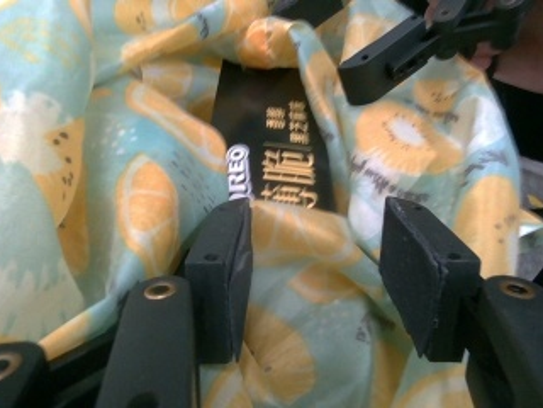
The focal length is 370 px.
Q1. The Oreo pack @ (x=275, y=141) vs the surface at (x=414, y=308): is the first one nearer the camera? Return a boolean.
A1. False

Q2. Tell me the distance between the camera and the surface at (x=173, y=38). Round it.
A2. Roughly 16 centimetres.

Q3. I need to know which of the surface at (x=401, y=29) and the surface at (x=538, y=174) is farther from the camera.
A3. The surface at (x=538, y=174).

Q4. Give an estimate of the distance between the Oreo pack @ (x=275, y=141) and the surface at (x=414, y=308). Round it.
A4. Roughly 10 centimetres.

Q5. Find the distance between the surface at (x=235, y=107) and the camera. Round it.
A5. Roughly 17 centimetres.

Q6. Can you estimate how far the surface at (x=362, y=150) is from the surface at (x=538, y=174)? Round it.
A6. Roughly 166 centimetres.

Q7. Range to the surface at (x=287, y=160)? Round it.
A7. Roughly 15 centimetres.

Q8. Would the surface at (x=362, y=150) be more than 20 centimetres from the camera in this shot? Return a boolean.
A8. False

